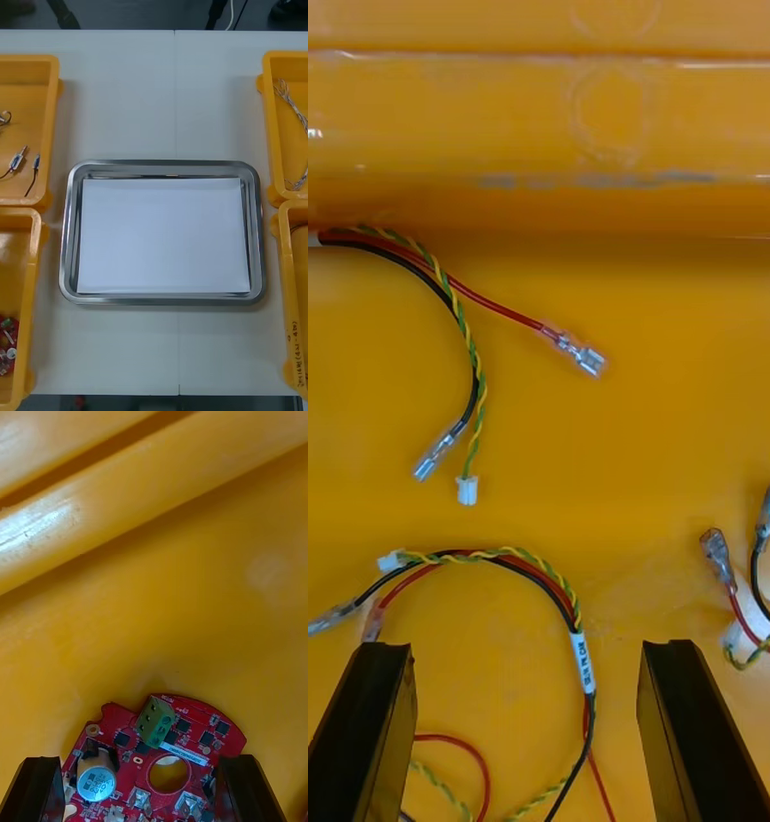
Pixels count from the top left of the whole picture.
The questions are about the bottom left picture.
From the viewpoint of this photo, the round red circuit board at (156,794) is 16.2 cm away.
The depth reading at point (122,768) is 15.6 cm.
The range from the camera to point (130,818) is 16.1 cm.
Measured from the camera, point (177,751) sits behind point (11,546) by 8.9 cm.
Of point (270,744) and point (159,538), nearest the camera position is point (159,538).
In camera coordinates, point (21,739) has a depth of 15.6 cm.
